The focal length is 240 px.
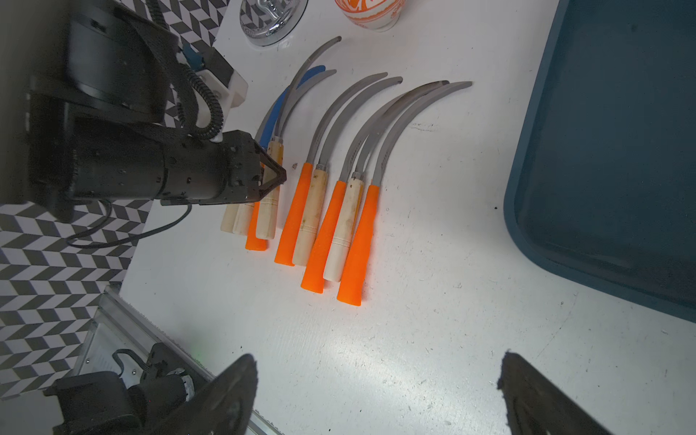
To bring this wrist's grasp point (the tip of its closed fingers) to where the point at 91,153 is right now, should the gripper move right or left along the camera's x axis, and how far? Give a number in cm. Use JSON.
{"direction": "left", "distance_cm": 18.5}

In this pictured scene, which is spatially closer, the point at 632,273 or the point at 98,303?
the point at 632,273

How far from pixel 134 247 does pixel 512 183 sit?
68.7 cm

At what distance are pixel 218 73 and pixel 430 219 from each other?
268 mm

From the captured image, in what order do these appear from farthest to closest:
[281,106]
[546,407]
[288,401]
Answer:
[281,106] → [288,401] → [546,407]

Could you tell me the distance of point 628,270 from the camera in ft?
0.713

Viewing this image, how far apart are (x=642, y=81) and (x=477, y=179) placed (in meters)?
0.164

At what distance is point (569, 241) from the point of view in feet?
0.776

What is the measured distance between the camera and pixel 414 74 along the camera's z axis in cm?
33.6

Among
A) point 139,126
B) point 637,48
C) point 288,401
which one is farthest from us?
point 288,401

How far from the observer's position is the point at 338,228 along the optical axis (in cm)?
32.0

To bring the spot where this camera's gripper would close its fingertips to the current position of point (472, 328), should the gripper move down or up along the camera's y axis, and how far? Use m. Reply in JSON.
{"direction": "down", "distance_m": 0.055}

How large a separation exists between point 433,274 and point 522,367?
0.211 m

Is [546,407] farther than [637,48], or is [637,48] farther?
[637,48]

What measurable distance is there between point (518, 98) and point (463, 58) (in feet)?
0.284

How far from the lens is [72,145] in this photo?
15.8 centimetres

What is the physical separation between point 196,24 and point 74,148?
0.546 m

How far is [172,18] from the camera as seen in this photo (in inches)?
19.82

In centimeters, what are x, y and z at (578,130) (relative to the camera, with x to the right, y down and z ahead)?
(22.6, -8.7, 24.7)

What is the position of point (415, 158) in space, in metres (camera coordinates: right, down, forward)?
(0.078, -0.077, 0.316)

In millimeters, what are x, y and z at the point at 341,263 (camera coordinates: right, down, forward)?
(-18, 50, 314)

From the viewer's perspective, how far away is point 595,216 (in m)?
0.232

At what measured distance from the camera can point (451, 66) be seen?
0.318 metres

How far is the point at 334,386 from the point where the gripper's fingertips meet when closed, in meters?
0.257

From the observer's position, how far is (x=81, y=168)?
0.536 feet

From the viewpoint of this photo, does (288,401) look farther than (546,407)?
Yes

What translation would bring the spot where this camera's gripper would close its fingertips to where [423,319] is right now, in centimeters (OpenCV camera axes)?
(7.3, 5.3, 18.7)
